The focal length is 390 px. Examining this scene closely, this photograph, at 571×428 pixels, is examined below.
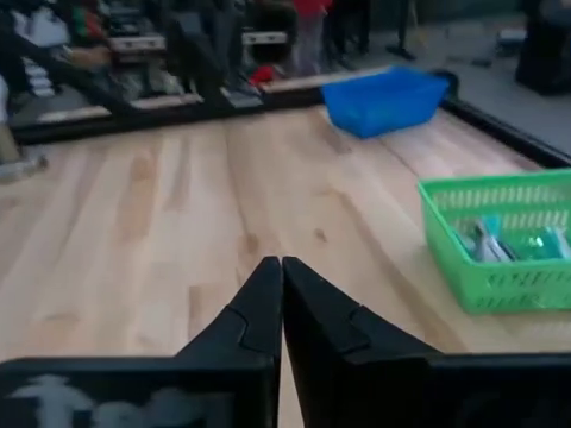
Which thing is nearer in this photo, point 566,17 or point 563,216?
point 563,216

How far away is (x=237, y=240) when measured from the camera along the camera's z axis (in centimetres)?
37.3

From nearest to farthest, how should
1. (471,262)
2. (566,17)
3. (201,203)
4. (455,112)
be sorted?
(471,262)
(201,203)
(455,112)
(566,17)

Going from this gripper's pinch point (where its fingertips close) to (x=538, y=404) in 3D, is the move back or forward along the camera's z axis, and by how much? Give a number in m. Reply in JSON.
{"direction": "back", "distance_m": 0.072}

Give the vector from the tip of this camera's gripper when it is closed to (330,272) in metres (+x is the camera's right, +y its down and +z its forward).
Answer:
(0.036, 0.031, 0.222)

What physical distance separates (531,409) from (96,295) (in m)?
0.34

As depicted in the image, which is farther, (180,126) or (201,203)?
(180,126)

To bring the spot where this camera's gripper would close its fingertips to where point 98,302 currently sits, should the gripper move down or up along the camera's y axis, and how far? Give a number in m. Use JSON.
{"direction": "down", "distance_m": 0.056}

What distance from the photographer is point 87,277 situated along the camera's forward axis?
0.34 metres

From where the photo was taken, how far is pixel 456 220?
1.158 feet

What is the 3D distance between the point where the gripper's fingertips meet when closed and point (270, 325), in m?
0.04

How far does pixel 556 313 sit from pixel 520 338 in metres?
0.04

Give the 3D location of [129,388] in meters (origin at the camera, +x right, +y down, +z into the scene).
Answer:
(-0.014, 0.015, 0.032)

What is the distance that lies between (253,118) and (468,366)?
2.120ft

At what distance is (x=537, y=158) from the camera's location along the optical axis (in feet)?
1.54

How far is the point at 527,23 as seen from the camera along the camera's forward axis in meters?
3.28

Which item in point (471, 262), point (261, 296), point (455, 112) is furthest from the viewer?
point (455, 112)

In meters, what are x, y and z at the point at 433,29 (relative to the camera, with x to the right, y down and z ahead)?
(1.762, -2.221, 4.792)

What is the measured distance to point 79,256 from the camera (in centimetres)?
36.3

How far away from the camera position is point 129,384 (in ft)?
0.11

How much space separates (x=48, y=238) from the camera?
15.38 inches

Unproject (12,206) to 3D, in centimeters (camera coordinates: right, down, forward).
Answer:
(-34.0, -1.0, 44.9)

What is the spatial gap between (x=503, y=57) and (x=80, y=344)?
4671mm

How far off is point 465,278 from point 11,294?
36.8 centimetres

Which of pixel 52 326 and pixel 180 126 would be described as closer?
pixel 52 326

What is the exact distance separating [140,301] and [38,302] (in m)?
0.09

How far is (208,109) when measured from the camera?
25.69 inches
